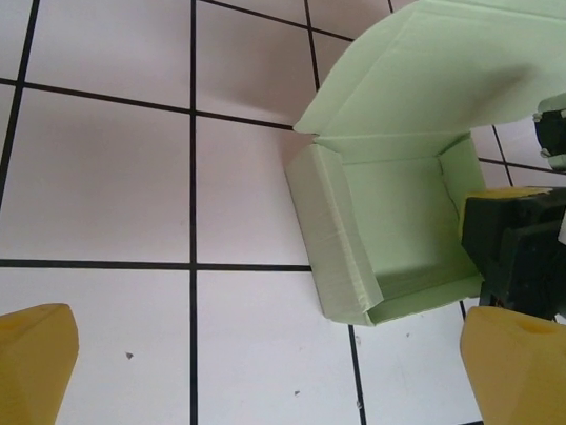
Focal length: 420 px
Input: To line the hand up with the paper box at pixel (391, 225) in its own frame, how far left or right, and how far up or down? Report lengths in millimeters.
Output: 91 mm to the right / 96 mm down
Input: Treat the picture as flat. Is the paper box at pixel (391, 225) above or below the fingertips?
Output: above
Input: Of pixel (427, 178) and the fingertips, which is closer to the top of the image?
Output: pixel (427, 178)
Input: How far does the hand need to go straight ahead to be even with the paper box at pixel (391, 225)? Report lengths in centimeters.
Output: 18.7 cm
